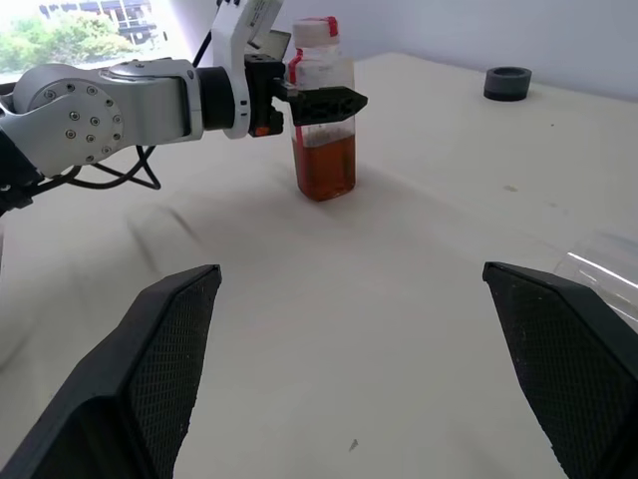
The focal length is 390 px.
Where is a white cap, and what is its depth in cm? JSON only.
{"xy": [313, 32], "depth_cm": 30.6}
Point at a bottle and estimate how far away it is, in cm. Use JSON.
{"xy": [324, 147], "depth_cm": 35.4}
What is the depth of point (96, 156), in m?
0.271
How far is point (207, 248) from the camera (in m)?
0.340
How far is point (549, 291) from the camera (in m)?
0.076
